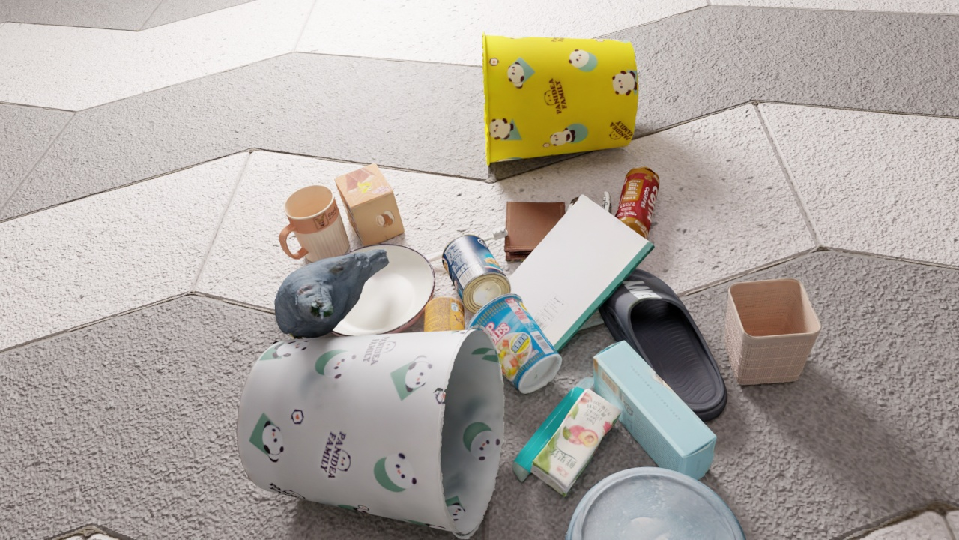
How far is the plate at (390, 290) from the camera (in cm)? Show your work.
Opposite edges: (333, 331), (429, 263)
Physical span: about 18.1 cm
Apparent span = sqrt((429 - 333)^2 + (331 - 263)^2) = 118 px
Focal length: about 690 px
Depth = focal length * physical span / apparent span = 690 * 18.1 / 118 = 105.8 cm
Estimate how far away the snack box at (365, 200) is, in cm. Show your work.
Opposite edges: (357, 169), (384, 241)
Physical span: about 13.1 cm
Apparent span = sqrt((384 - 357)^2 + (241 - 169)^2) = 77 px
Depth = focal length * physical span / apparent span = 690 * 13.1 / 77 = 117.4 cm
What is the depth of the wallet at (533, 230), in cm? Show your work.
Opposite edges: (506, 212), (565, 212)
Physical span: about 9.7 cm
Apparent span = 565 - 506 = 59 px
Depth = focal length * physical span / apparent span = 690 * 9.7 / 59 = 113.4 cm
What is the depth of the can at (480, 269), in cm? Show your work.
Opposite edges: (454, 239), (490, 301)
Physical span: about 10.7 cm
Apparent span = sqrt((490 - 454)^2 + (301 - 239)^2) = 72 px
Depth = focal length * physical span / apparent span = 690 * 10.7 / 72 = 102.5 cm
